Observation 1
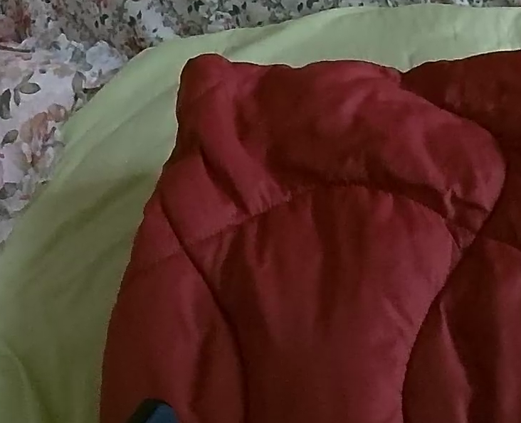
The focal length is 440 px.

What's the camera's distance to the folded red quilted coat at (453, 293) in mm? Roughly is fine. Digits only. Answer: 158
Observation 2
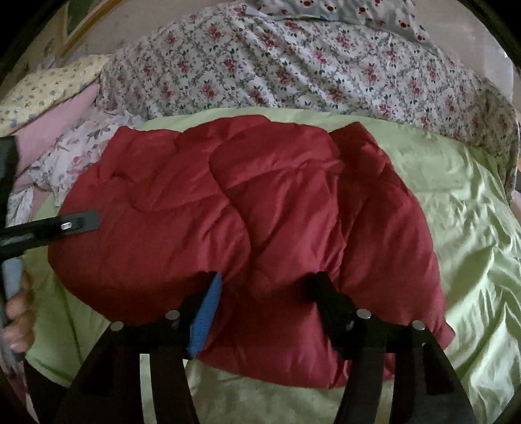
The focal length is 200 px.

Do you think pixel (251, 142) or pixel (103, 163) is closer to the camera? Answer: pixel (251, 142)
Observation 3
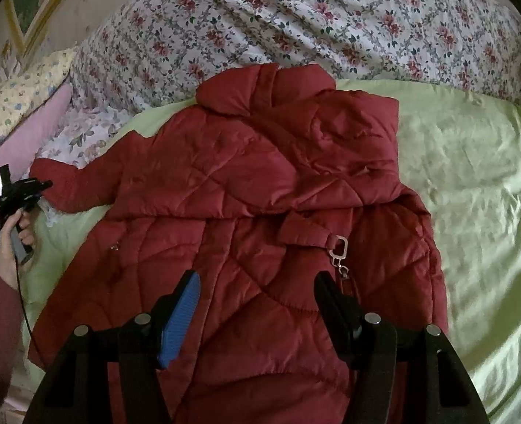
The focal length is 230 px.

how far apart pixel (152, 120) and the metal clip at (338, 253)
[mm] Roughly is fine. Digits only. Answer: 543
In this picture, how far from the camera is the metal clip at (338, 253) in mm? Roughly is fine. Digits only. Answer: 190
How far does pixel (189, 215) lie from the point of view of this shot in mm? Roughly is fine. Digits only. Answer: 259
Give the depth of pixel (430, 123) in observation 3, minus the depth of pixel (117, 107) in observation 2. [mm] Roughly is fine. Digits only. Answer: -237
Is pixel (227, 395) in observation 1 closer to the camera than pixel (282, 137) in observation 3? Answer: Yep
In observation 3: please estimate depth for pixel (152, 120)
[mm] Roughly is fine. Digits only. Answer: 502
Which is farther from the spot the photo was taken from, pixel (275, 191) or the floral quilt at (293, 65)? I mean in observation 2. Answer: floral quilt at (293, 65)
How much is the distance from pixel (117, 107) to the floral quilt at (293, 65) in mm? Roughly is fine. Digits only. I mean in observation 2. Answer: 653
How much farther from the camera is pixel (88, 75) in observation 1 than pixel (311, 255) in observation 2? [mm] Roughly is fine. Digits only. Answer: 442
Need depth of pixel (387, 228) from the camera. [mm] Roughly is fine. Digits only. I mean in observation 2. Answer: 122
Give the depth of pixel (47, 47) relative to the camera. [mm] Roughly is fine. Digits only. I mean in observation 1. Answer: 565
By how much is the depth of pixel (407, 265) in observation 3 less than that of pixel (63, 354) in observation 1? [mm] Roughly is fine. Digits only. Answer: 151
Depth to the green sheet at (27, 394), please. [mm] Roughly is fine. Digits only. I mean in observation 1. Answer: 282
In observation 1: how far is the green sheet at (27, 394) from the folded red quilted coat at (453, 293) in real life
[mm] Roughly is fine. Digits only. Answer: 305
